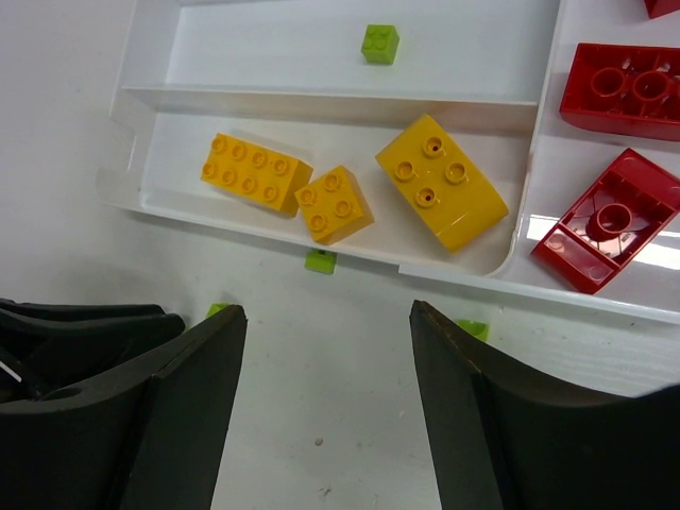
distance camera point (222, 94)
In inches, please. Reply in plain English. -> The distance from the camera to point (222, 94) is 9.8 in.
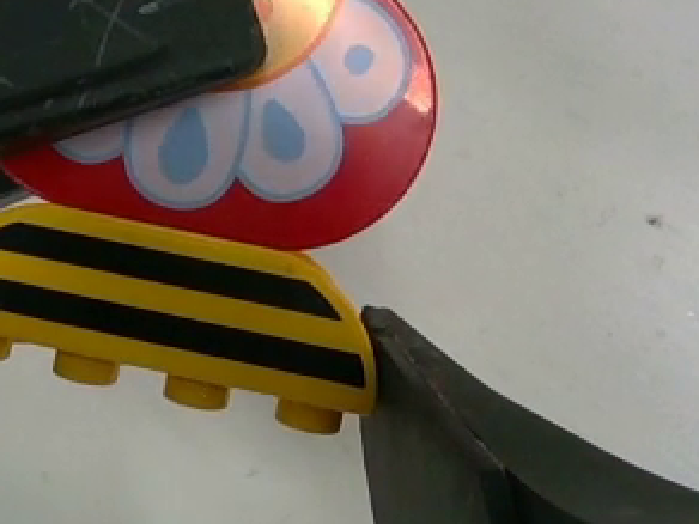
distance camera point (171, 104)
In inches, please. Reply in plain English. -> The distance from the camera to point (171, 104) is 4.7 in.
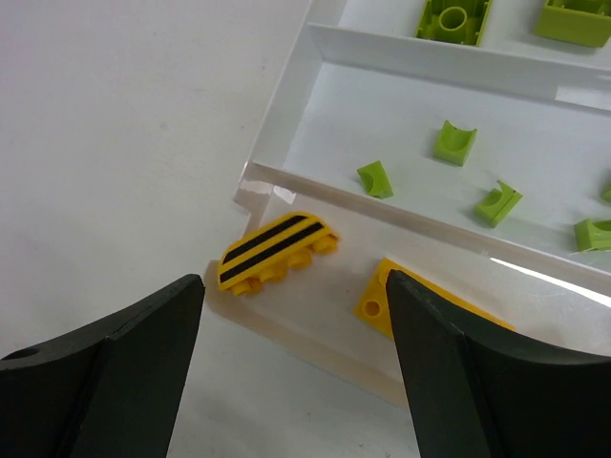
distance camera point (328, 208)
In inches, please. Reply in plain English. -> The distance from the camera to point (328, 208) is 8.4 in.
